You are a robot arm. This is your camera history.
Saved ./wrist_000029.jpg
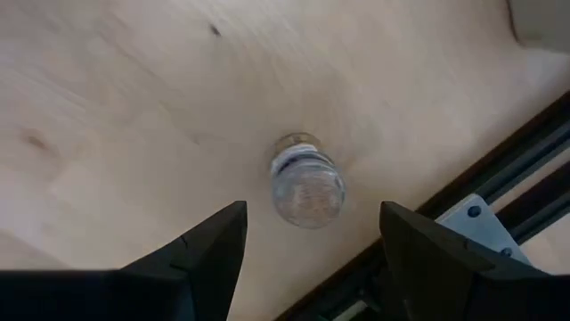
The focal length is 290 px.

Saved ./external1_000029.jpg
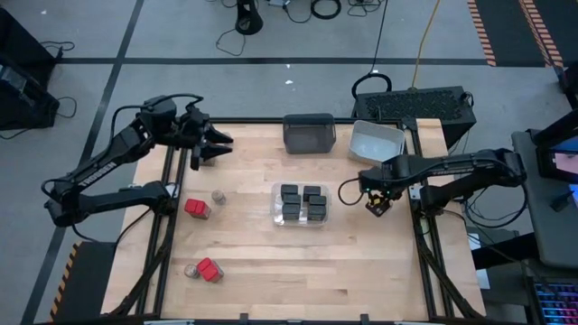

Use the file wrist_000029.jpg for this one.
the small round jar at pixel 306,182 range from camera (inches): 6
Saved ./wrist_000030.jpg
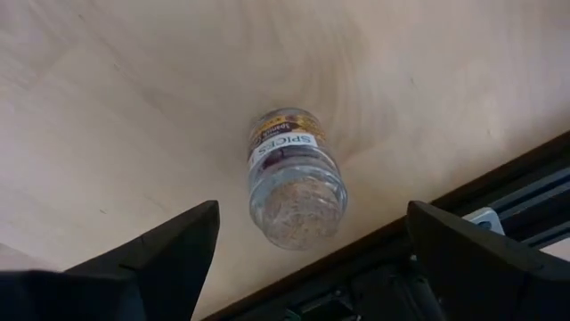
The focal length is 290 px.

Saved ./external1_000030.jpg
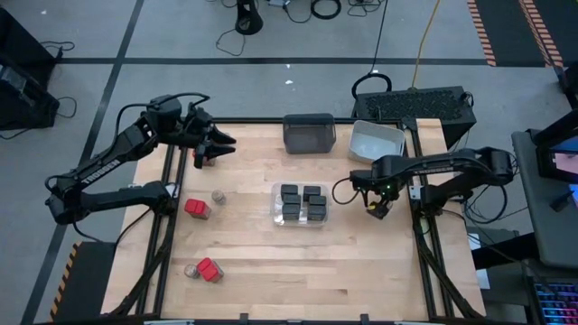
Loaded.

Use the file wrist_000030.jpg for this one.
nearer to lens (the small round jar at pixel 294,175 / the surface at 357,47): small round jar at pixel 294,175
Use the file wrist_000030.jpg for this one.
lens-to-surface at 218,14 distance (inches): 5
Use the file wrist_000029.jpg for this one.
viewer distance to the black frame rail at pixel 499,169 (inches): 8
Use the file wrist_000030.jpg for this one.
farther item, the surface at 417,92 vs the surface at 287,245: surface at 417,92
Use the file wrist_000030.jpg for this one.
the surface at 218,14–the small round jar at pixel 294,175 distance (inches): 3
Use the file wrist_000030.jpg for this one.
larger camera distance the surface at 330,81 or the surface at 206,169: surface at 206,169
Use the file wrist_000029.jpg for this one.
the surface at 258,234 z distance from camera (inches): 9
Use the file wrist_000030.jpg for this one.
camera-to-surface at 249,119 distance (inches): 6
